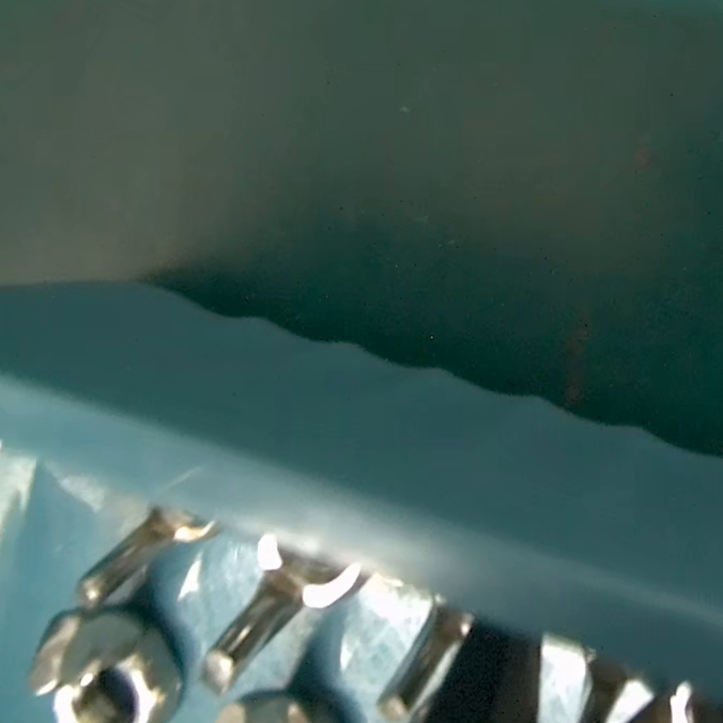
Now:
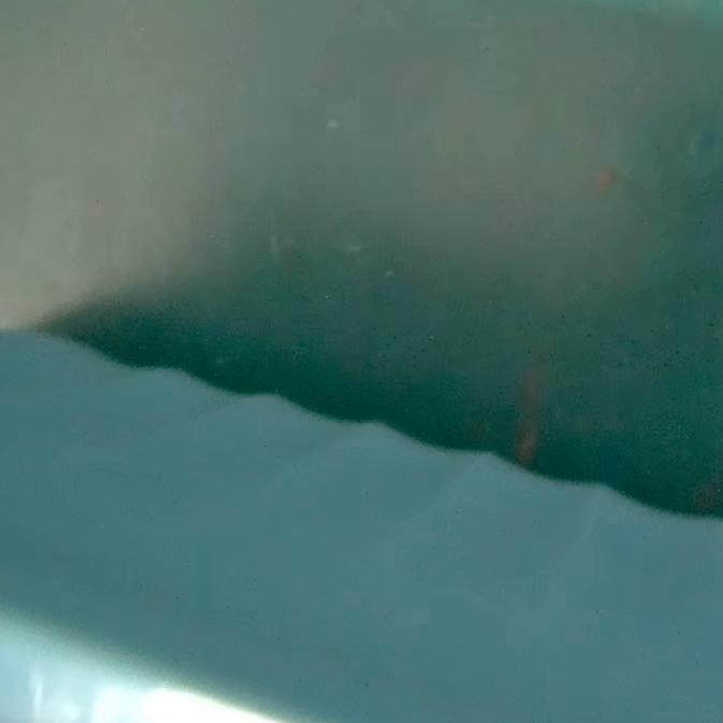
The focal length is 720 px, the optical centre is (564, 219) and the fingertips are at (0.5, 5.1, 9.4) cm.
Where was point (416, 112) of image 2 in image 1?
[476, 100]
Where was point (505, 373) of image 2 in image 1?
[550, 332]
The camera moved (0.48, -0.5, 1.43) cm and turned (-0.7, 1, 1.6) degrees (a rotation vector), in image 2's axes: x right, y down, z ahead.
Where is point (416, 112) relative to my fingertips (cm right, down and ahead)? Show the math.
In image 1: (476, 100)
Lens distortion: small
Corrected for the turn = (476, 100) rotated by (0.7, -1, -1.6) degrees = (460, 93)
Parallax in x = 460 - 416 = 44 px
Pixels from centre = 460 - 564 = -104 px
Depth = (focal length * move right - pixels from centre * move ahead) / parallax = (720 * 0.48 - (-104) * 1.43) / 44 = (345.6 - (-148.72)) / 44 = 494.32 / 44 = 11.2 cm
Right of the camera = (x - centre x) * depth / focal length = (416 - 564) * 11.2 / 720 = -2.3 cm
Down from the camera = (y - centre y) * depth / focal length = (112 - 219) * 11.2 / 720 = -1.7 cm
From the fingertips = (right, down, depth) - fingertips = (-2.3, -1.7, 11.2) - (0.5, 5.1, 9.4) = (-2.8, -6.8, 1.8) cm
If I closed now, would that point be between the fingertips? no
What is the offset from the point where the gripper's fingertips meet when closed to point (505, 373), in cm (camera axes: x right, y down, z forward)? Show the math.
In image 1: (550, 332)
Lens distortion: small
Corrected for the turn = (550, 332) rotated by (0.7, -1, -1.6) degrees = (540, 324)
Parallax in y = 324 - 373 = -49 px
Pixels from centre = 324 - 219 = 105 px
Depth = (focal length * move down - pixels from centre * move ahead) / parallax = (720 * (-0.5) - 105 * 1.43) / (-49) = (-360 - 150.15) / (-49) = -510.15 / (-49) = 10.4 cm
Right of the camera = (x - centre x) * depth / focal length = (505 - 564) * 10.4 / 720 = -0.9 cm
Down from the camera = (y - centre y) * depth / focal length = (373 - 219) * 10.4 / 720 = 2.2 cm
From the fingertips = (right, down, depth) - fingertips = (-0.9, 2.2, 10.4) - (0.5, 5.1, 9.4) = (-1.4, -2.9, 1.0) cm
If I closed now, would that point be between the fingertips? no
